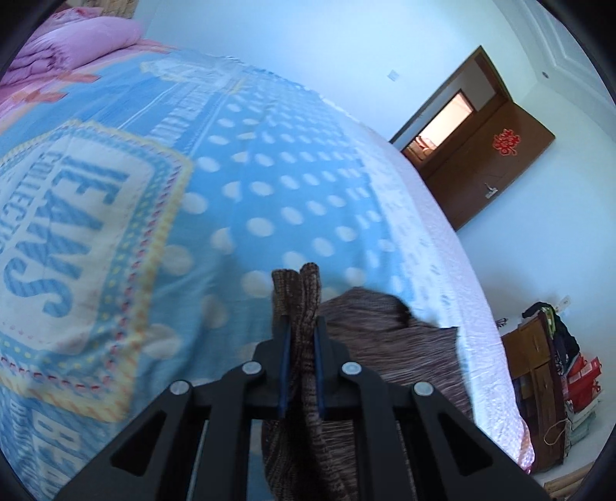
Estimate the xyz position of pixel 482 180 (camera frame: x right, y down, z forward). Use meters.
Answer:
(1.858, -0.840, 1.767)

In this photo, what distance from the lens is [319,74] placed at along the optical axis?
1445 millimetres

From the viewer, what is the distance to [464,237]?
2011 millimetres

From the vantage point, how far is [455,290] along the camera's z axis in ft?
1.644

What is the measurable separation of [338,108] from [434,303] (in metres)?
1.031

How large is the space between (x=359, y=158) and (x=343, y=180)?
0.201m

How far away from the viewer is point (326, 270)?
0.288 m

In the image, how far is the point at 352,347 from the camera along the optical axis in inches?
9.06

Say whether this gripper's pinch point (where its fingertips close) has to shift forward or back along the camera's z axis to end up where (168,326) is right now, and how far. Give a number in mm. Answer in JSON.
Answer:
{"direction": "forward", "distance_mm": 24}

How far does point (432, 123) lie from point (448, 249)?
4.069 metres

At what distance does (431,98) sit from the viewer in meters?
1.592

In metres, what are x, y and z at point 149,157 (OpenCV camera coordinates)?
(-0.181, -0.126, 0.219)

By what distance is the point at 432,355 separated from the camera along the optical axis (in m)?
0.286

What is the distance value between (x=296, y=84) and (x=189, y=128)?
2.920ft

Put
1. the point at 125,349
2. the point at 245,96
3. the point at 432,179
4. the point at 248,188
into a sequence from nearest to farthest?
1. the point at 125,349
2. the point at 248,188
3. the point at 245,96
4. the point at 432,179

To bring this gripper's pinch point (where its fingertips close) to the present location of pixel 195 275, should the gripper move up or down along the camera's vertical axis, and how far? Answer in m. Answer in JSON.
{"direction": "up", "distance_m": 0.024}

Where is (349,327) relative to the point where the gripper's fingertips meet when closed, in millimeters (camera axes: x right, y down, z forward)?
(53, 35, 117)

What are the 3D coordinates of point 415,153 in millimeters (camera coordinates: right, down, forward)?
(2326, -2236, 4012)

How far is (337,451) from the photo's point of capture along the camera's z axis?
0.508 ft

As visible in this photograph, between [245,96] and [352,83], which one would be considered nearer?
[245,96]

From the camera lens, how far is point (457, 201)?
6.715 ft

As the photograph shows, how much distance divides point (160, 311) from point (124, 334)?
36 mm

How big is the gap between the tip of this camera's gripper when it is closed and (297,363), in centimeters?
2.6

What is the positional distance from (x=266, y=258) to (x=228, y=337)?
9.6cm

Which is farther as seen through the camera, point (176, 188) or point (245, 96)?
point (245, 96)

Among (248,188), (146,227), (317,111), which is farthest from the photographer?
(317,111)

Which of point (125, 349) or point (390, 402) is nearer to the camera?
point (390, 402)
